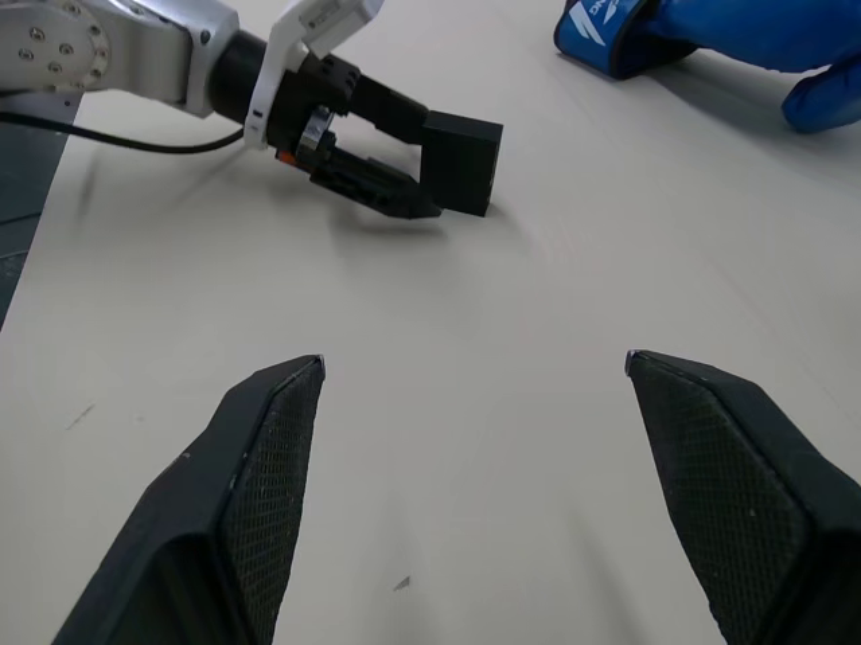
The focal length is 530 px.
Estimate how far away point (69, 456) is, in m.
0.20
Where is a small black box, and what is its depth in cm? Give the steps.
Position in the image: (459, 147)
Edge pixels: (449, 209), (465, 119)
Apparent size = √((465 − 449)² + (209 − 119)²) = 91 px
True size ≈ 5.2 cm
Distance = focal length × true size ÷ apparent size = 530 × 5.2 ÷ 91 = 30.3 cm
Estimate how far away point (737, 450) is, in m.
0.07
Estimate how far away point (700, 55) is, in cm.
52.8
